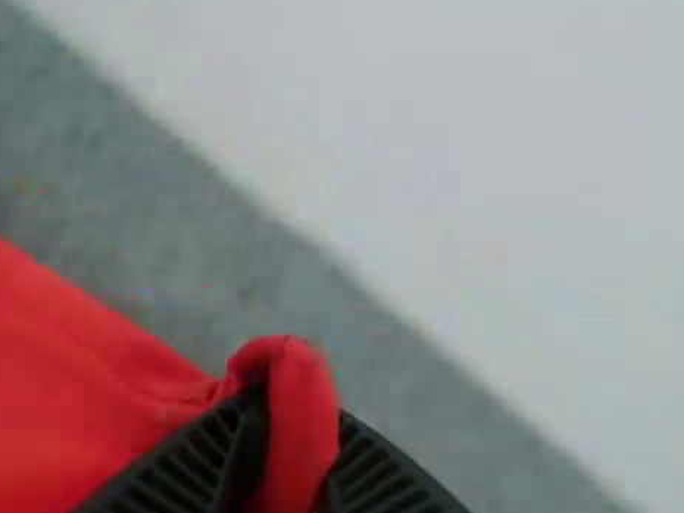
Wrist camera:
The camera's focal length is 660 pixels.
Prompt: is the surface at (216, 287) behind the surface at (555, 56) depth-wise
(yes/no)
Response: yes

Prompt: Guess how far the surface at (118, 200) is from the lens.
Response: 285 mm

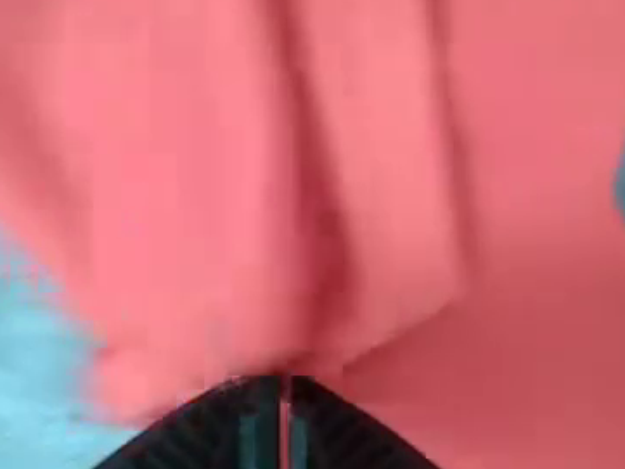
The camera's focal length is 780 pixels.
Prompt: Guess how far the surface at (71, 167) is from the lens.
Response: 123 mm

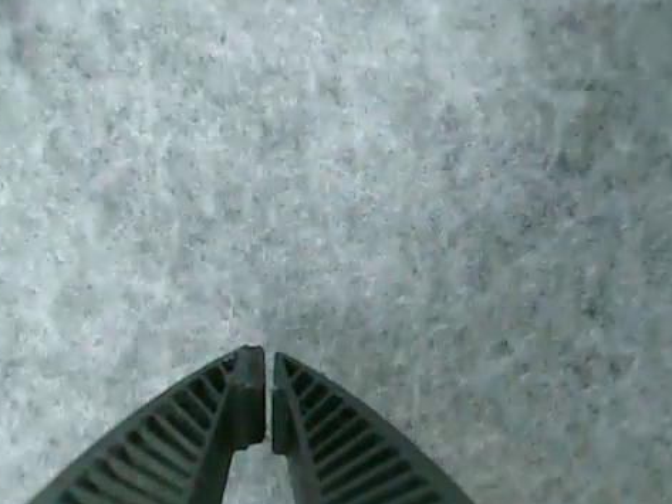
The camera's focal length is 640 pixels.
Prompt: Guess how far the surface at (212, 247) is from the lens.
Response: 138 mm

